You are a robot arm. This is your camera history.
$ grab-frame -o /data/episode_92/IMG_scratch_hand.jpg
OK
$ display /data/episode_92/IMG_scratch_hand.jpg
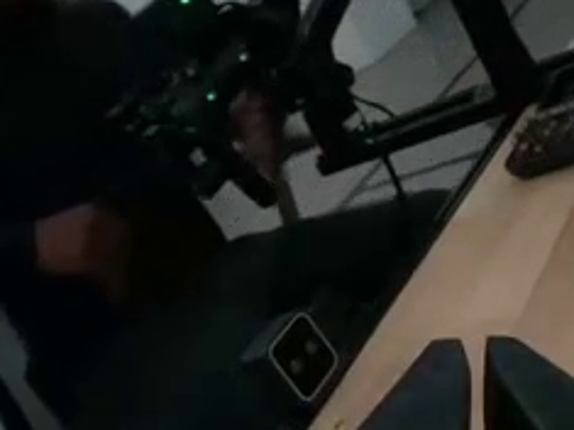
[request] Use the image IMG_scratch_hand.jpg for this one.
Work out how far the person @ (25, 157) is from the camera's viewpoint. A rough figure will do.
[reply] Roughly 991 mm.
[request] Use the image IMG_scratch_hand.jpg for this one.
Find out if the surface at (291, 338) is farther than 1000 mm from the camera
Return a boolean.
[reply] False
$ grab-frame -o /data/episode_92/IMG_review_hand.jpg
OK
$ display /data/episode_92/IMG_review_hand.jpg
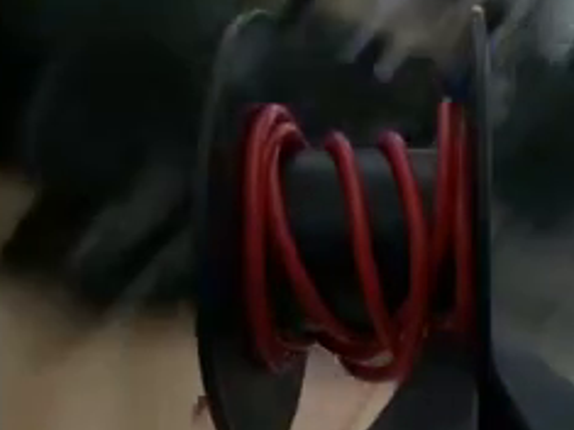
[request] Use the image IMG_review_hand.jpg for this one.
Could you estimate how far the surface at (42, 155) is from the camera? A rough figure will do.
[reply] Roughly 648 mm.
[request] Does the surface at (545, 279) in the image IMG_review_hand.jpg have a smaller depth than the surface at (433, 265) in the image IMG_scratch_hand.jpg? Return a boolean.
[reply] False
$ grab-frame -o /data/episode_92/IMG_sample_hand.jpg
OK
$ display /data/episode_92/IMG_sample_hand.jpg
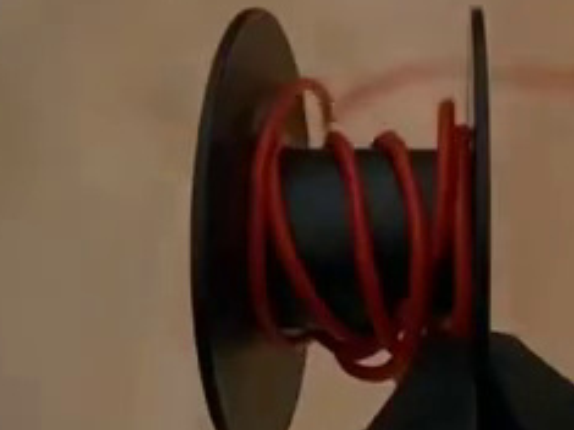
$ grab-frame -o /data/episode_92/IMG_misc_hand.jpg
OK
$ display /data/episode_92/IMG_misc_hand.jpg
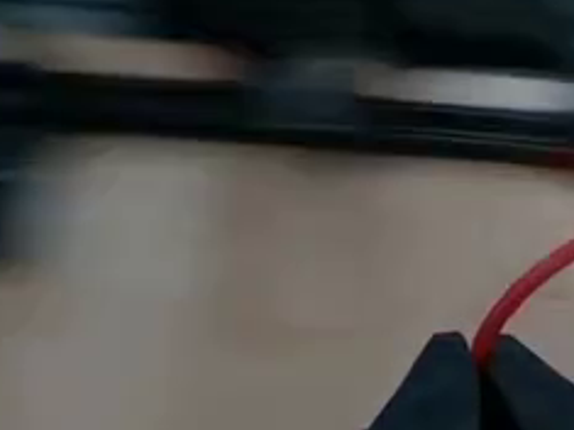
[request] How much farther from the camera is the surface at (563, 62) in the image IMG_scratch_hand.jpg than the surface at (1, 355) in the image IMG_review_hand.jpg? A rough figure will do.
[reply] 158 mm.
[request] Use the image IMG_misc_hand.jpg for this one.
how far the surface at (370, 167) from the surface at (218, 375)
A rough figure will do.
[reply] Roughly 285 mm.
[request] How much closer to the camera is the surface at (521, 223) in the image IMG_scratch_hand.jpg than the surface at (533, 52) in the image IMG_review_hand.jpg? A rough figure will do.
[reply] 2926 mm.
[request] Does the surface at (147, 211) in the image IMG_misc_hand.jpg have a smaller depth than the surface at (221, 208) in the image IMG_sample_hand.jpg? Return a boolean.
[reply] False
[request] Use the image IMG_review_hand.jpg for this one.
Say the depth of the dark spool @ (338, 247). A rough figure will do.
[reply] Roughly 117 mm.
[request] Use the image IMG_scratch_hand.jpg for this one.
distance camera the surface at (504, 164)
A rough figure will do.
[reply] Roughly 676 mm.
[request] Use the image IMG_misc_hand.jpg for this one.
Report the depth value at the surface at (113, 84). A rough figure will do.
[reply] Roughly 755 mm.
